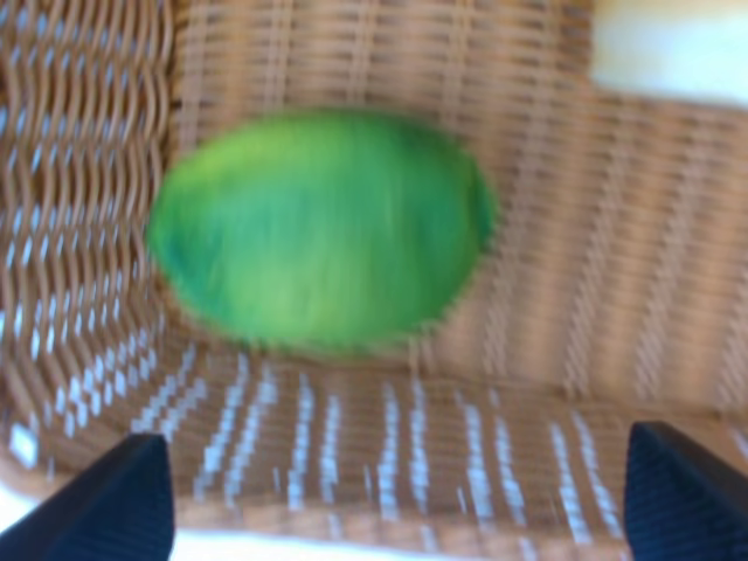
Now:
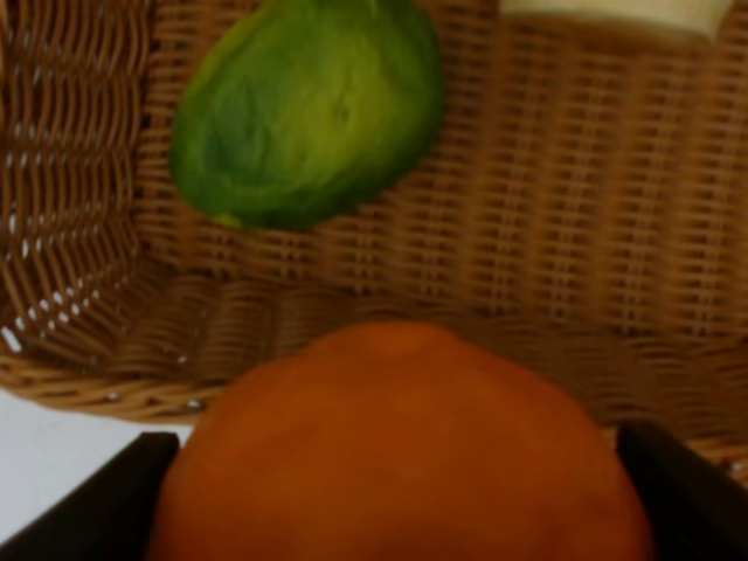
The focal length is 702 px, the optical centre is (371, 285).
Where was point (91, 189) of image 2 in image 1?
[110, 264]
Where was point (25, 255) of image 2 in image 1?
[34, 356]
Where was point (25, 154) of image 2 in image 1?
[31, 240]
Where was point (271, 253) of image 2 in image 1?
hidden
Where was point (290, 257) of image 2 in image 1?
hidden
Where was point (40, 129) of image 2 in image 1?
[48, 208]
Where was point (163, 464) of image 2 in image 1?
on the gripper
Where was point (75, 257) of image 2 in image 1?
[93, 346]
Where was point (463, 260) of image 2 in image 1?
[534, 334]
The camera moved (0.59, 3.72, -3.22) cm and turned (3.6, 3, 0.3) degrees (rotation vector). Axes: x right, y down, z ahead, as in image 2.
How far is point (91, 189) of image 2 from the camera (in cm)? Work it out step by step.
Same point in image 1: (110, 264)
Lens distortion: small
Corrected for the turn = (110, 264) rotated by (-3.6, -3, -0.3) degrees = (67, 310)
Parallax in y = 310 − 189 = 121 px
Pixels from centre = 310 − 285 = 25 px
Depth = (focal length × move down − pixels from centre × move ahead) ÷ parallax = (702 × 3.72 − 25 × (-3.22)) ÷ 121 = (2611.44 − (-80.5)) ÷ 121 = 2691.94 ÷ 121 = 22.2 cm
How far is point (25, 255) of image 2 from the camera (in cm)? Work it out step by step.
Same point in image 1: (34, 356)
Lens distortion: small
Corrected for the turn = (34, 356) rotated by (-3.6, -3, -0.3) degrees = (-15, 405)
Parallax in y = 405 − 255 = 150 px
Pixels from centre = 405 − 285 = 120 px
Depth = (focal length × move down − pixels from centre × move ahead) ÷ parallax = (702 × 3.72 − 120 × (-3.22)) ÷ 150 = (2611.44 − (-386.4)) ÷ 150 = 2997.84 ÷ 150 = 20.0 cm
